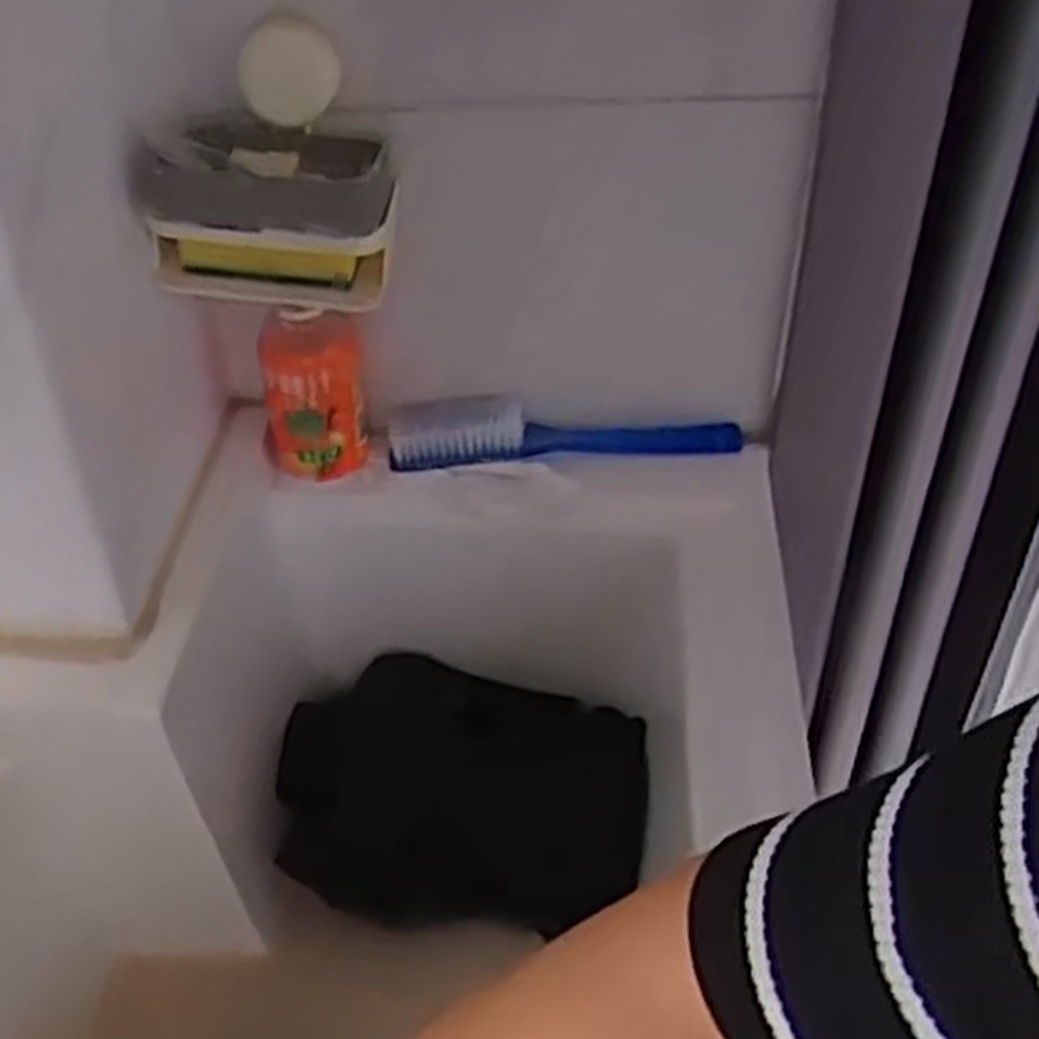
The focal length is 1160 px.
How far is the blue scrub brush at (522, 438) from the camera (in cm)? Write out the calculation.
Edge pixels: (387, 443), (735, 422)
Actual span parallel to the image plane ≈ 23.2 cm
Span in the image = sqrt((735 - 387)^2 + (443 - 422)^2) = 349 px
Depth = focal length * actual span / span in the image = 1160 * 23.2 / 349 = 77.1 cm
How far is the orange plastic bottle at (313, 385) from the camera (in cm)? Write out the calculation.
Edge pixels: (307, 310), (318, 481)
Actual span parallel to the image plane ≈ 11.3 cm
Span in the image = sqrt((318 - 307)^2 + (481 - 310)^2) = 171 px
Depth = focal length * actual span / span in the image = 1160 * 11.3 / 171 = 76.7 cm
